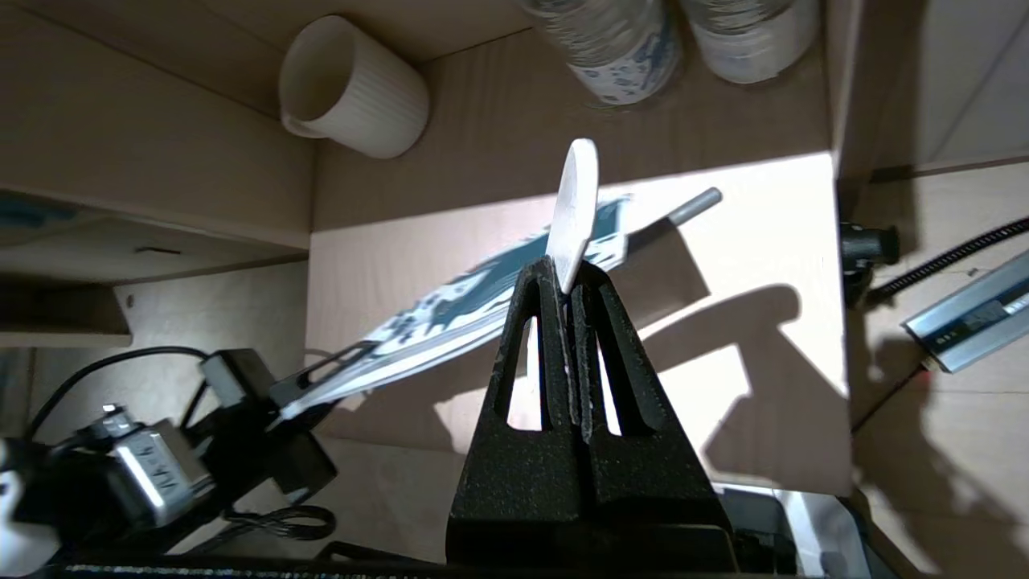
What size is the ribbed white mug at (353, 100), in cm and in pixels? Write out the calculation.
Actual size ≈ 13.6 cm
Opposite edges: (287, 53), (413, 143)
Size in the image = √((413 - 287)² + (143 - 53)²) = 155 px
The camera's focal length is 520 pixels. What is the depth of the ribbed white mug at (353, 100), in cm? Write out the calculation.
Distance = focal length · actual size / size in the image = 520 · 13.6 / 155 = 45.6 cm
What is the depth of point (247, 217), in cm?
51.4
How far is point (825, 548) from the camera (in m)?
0.695
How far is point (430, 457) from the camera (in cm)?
45.5
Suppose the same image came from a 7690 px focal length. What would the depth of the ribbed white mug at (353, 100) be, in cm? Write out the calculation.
Distance = focal length · actual size / size in the image = 7690 · 13.6 / 155 = 674.7 cm
